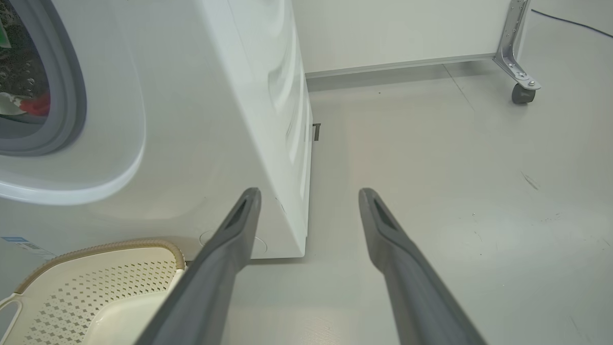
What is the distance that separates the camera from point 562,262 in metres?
0.39

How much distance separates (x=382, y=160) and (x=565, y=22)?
106.8 cm

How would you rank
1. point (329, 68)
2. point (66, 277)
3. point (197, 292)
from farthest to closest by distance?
1. point (329, 68)
2. point (66, 277)
3. point (197, 292)

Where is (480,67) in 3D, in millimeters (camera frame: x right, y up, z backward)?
(558, 336, -837)

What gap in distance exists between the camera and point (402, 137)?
65.9 centimetres

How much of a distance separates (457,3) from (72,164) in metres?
0.86

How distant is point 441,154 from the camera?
59.6cm

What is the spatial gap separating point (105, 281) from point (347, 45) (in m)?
0.79

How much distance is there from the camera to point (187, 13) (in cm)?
17.8

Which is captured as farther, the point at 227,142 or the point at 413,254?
the point at 227,142

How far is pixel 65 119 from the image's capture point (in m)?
0.26

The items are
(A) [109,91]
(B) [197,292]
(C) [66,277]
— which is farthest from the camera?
(C) [66,277]

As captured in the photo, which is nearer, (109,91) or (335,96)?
(109,91)

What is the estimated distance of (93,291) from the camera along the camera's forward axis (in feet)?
1.34

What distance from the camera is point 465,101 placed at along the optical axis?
0.72 metres

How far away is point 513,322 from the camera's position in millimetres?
340

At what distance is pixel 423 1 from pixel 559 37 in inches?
25.85

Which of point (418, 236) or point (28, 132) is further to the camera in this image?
point (418, 236)

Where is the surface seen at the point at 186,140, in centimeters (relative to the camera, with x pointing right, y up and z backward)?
(-12.1, 3.2, -25.5)

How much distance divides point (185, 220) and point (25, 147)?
0.21m

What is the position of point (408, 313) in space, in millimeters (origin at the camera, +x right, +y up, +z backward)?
(28, -39, -67)

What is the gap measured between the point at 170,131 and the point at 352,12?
62.0cm

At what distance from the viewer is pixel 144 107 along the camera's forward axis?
9.08 inches
